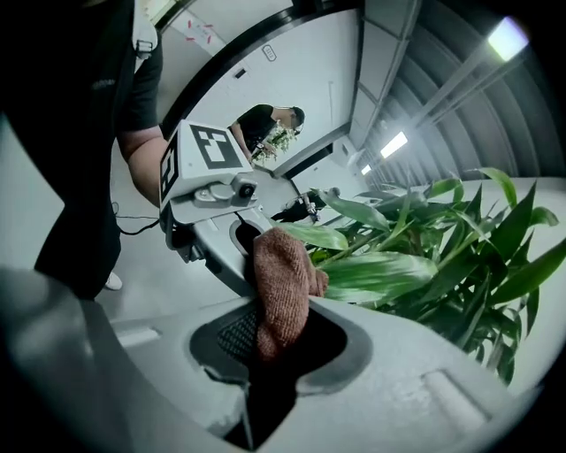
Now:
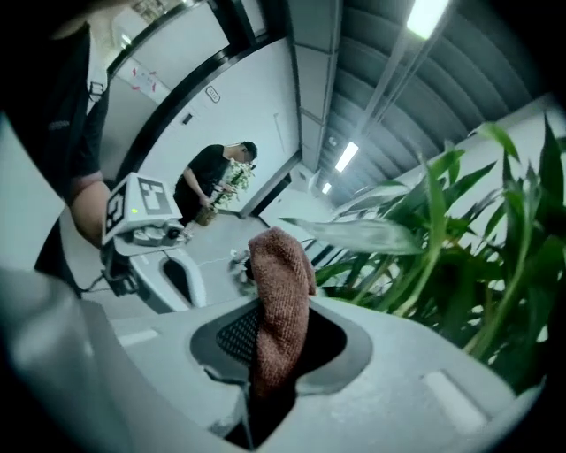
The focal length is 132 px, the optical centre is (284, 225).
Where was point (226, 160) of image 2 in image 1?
[273, 121]
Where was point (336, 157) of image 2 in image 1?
[384, 141]
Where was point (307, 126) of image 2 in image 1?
[361, 102]
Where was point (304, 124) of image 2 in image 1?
[359, 99]
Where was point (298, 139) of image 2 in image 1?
[349, 112]
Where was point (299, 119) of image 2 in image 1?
[354, 93]
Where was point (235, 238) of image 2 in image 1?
[264, 195]
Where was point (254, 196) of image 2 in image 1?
[290, 159]
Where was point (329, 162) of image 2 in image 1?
[375, 144]
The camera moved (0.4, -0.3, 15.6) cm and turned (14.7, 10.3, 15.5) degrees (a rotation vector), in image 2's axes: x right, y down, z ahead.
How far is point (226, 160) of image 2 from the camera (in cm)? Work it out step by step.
Match in image 1: (273, 121)
Lens distortion: too large to triangulate
Depth: about 119.7 cm
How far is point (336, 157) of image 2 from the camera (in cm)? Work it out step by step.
Match in image 1: (384, 141)
Lens distortion: too large to triangulate
Depth: about 318.9 cm
